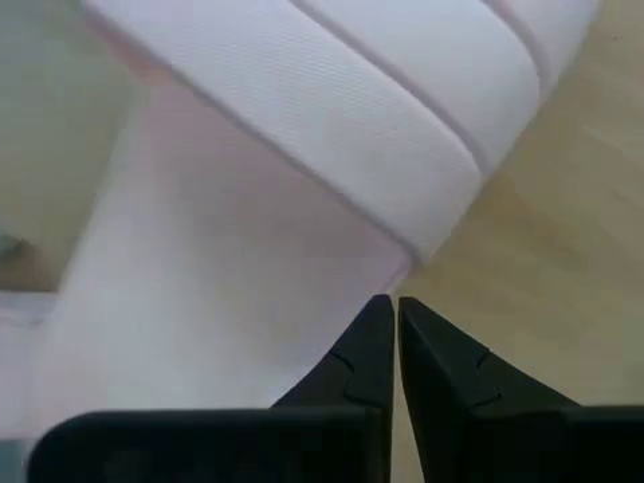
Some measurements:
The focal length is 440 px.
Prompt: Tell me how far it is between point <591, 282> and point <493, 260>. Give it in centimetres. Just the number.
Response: 6.0

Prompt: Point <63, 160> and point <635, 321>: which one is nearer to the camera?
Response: point <635, 321>

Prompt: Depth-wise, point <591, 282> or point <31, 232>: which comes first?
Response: point <591, 282>

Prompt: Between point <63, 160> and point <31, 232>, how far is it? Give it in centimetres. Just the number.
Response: 6.4

